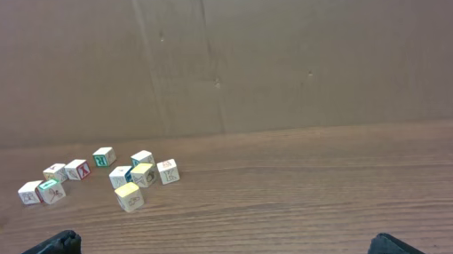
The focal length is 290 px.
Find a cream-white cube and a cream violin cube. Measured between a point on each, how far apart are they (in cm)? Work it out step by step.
Cream-white cube: pixel (166, 166), depth ≈ 49.4 cm
Cream violin cube: pixel (144, 174), depth ≈ 48.9 cm
Difference across the image ≈ 3.9 cm
Depth difference = 49.4 − 48.9 = 0.5 cm
Total distance = √(difference across the image² + depth difference²) = √(3.9² + 0.5²) = 3.9 cm
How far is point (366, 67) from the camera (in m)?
0.540
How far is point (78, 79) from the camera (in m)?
0.687
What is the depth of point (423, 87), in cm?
53.5
